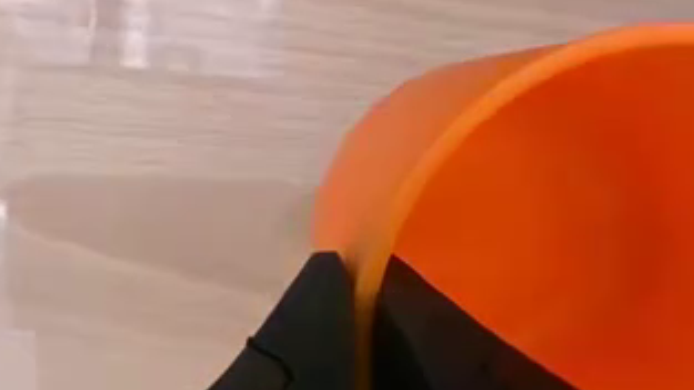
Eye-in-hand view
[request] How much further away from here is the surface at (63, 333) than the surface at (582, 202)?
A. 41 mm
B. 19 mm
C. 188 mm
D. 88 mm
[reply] D
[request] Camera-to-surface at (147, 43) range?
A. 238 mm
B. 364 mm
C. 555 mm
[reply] A
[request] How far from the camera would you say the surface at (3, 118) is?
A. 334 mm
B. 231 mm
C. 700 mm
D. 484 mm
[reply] B
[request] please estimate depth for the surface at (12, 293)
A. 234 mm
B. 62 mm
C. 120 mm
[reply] A
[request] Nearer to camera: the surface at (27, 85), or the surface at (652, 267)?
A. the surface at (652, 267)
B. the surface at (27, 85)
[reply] A
